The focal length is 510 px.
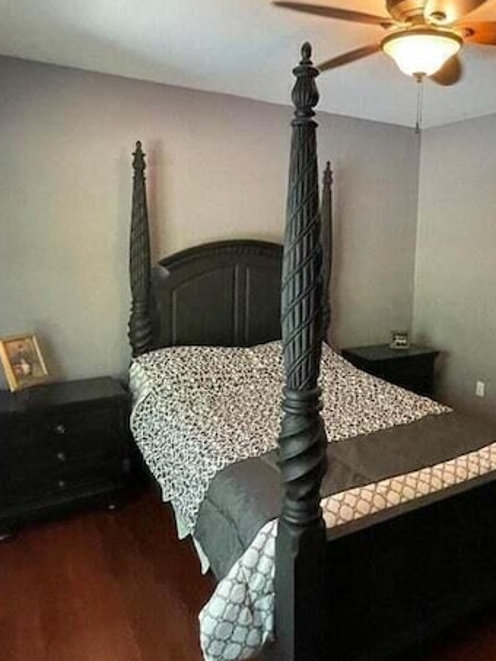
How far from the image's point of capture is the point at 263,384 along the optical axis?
3.06 m

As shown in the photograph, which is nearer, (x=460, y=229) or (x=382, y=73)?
(x=382, y=73)

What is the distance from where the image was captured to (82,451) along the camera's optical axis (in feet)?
9.83

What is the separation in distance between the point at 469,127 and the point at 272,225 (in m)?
1.72

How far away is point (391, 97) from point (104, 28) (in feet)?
5.96

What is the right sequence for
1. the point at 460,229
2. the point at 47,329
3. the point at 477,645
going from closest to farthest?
the point at 477,645
the point at 47,329
the point at 460,229

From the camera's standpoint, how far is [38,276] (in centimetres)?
315

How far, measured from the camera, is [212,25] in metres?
2.21

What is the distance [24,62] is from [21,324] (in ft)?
4.81

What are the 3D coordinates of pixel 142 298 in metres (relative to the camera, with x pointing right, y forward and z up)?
(-0.61, 3.21, 0.22)

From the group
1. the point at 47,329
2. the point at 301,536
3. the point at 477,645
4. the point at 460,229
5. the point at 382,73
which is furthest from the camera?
the point at 460,229

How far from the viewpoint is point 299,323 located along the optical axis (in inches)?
58.4

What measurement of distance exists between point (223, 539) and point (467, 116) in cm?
335

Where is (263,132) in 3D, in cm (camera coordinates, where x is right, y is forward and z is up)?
(12, 352, 141)

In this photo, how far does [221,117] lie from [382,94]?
1.09 meters

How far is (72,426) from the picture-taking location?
2946mm

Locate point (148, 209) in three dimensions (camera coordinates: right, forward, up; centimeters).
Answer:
(-60, 329, 78)

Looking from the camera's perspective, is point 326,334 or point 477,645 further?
point 326,334

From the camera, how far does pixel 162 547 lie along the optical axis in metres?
2.76

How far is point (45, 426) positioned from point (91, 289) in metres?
0.85

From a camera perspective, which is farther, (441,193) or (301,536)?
(441,193)

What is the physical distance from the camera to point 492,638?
2058 millimetres

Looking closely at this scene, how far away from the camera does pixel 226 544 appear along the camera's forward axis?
6.56 feet
